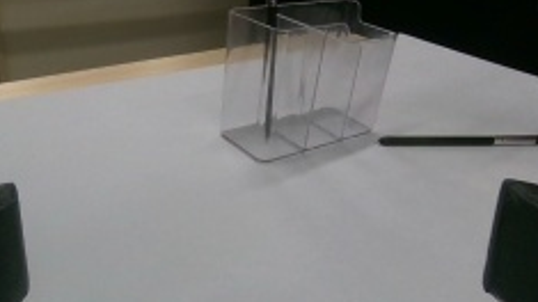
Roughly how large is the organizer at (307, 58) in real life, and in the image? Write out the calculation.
True size ≈ 11.8 cm
Edges: (309, 3), (309, 149)
Size in the image = 149 − 3 = 146 px
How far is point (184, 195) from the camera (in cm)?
33.0
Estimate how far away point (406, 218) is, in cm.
32.2
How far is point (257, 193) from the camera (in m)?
0.337
